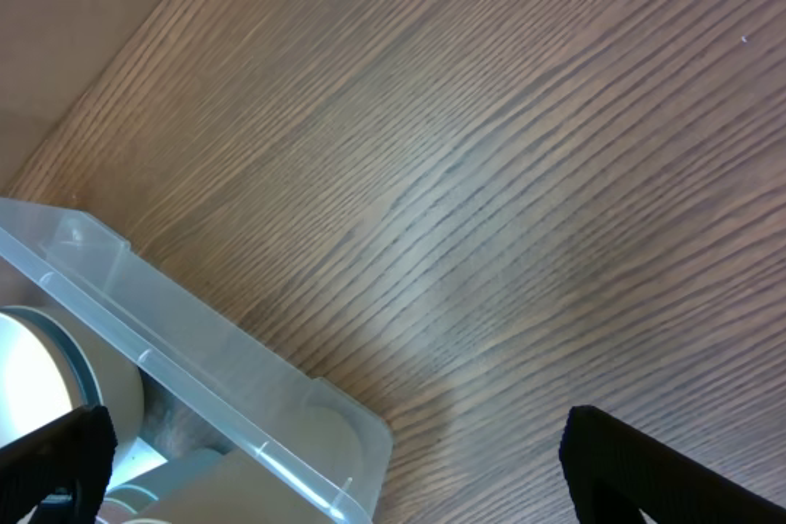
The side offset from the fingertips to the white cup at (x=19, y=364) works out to 9.9 in to the left.
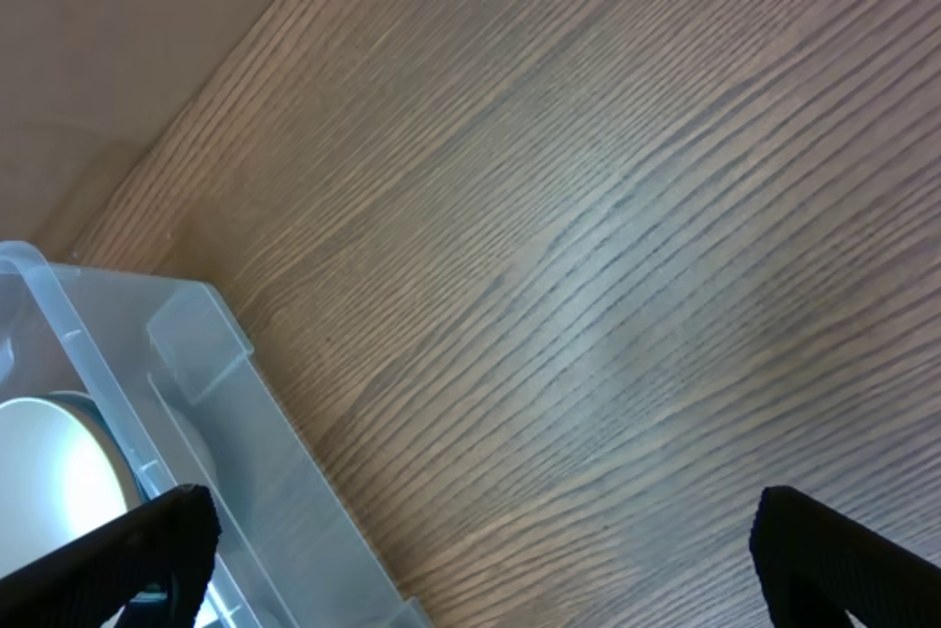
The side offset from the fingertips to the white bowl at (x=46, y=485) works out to 11.8 in to the left.
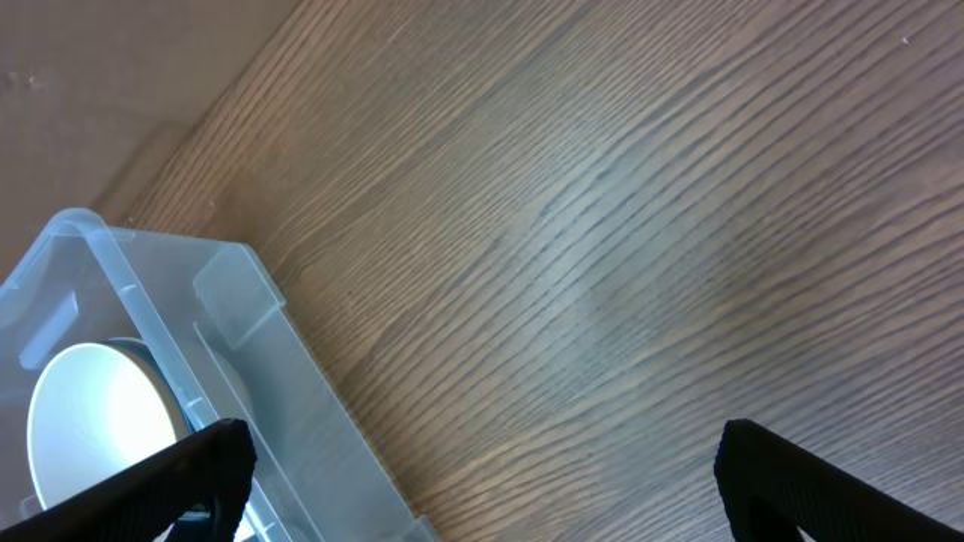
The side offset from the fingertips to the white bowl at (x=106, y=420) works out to 11.7 in to the left.
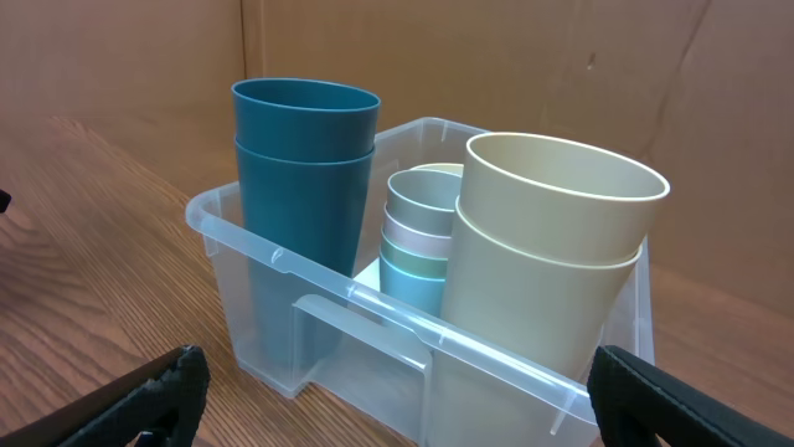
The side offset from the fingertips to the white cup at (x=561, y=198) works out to 2.6 in to the right.
